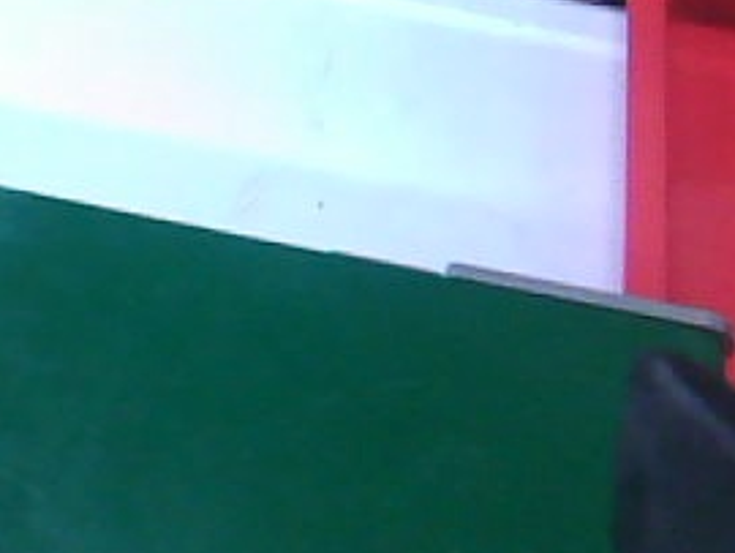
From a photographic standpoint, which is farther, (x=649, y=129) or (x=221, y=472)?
(x=649, y=129)

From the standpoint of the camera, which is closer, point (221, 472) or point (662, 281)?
point (221, 472)

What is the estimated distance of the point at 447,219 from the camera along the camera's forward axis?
1.536ft

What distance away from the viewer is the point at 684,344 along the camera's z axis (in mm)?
384

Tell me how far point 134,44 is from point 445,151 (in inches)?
4.67

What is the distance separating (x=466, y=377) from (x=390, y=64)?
168mm

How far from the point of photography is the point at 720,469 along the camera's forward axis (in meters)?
0.102

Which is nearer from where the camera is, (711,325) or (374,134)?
(711,325)

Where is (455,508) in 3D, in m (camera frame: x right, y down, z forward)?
(0.021, 0.056, 0.349)

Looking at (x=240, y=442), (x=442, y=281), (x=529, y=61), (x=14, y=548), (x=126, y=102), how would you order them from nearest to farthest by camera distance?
(x=14, y=548) < (x=240, y=442) < (x=442, y=281) < (x=126, y=102) < (x=529, y=61)

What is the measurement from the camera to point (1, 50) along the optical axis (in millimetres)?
469

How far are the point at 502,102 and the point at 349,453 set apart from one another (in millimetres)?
191

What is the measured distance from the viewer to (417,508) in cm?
34.7

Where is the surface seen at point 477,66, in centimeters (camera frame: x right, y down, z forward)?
(4.1, -7.8, 50.4)

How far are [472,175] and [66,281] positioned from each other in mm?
174

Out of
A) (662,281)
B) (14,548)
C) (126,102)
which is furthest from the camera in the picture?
(126,102)

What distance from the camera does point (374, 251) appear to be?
45.7 centimetres

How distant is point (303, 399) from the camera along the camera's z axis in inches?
13.94

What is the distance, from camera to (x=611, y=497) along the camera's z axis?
35.9 centimetres

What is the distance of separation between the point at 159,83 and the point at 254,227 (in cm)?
6.8

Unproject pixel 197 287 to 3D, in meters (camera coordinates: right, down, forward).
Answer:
(-0.045, 0.003, 0.362)

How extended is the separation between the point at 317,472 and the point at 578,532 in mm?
65

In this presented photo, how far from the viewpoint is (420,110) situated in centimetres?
48.9
